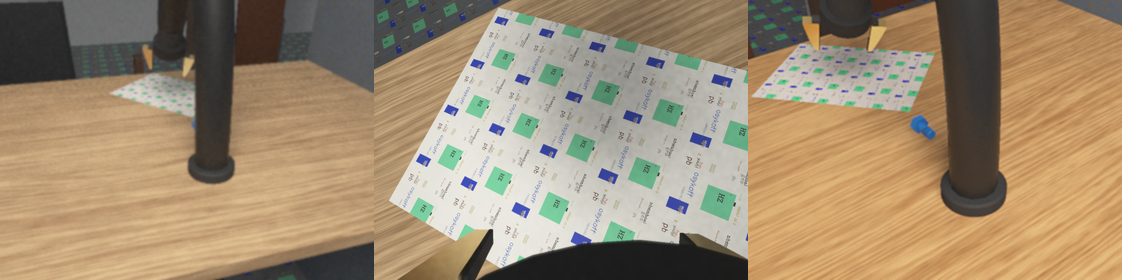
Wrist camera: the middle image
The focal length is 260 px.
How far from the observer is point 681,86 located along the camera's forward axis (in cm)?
20.9

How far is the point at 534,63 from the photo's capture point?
0.239 metres

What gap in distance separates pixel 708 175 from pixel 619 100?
0.276 feet

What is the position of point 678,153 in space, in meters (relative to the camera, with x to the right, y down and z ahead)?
(0.086, 0.010, 0.195)

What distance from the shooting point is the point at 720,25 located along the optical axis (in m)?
0.218

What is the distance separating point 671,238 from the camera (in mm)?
180

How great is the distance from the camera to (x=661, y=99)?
20.9cm

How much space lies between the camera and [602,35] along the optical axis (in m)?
0.235

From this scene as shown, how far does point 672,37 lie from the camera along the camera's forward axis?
0.222 metres

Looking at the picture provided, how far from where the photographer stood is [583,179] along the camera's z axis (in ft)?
0.661

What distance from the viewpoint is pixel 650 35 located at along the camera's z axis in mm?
227

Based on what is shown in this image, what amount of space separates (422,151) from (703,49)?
9.99 inches

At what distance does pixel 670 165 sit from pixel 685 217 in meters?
0.037

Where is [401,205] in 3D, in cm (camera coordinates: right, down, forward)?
(-13.7, 5.6, 22.3)

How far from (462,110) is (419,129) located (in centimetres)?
4.5

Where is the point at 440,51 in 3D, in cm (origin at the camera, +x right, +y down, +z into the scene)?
(-12.2, -8.9, 26.3)
